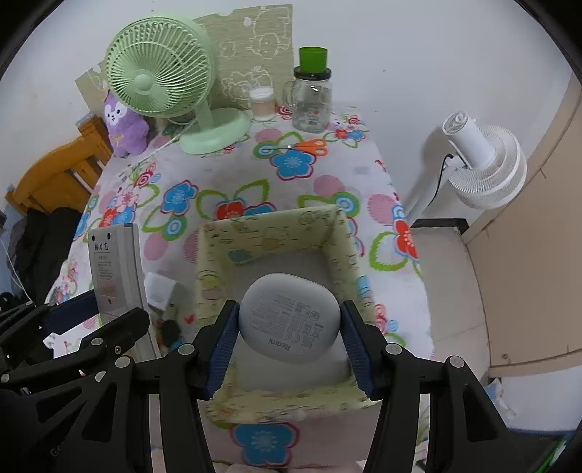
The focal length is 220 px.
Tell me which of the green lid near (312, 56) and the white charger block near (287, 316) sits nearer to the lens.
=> white charger block
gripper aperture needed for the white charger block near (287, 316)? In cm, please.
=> 5.1
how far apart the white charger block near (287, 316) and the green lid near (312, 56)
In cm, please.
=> 41.3
